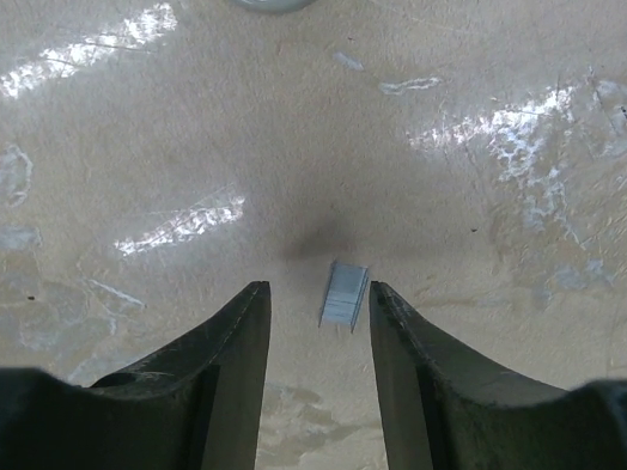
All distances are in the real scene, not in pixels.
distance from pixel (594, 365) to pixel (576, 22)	13 centimeters.
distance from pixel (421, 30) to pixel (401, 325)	8 centimeters.
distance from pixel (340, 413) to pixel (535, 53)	15 centimeters.
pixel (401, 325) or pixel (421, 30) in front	Pixel (401, 325).
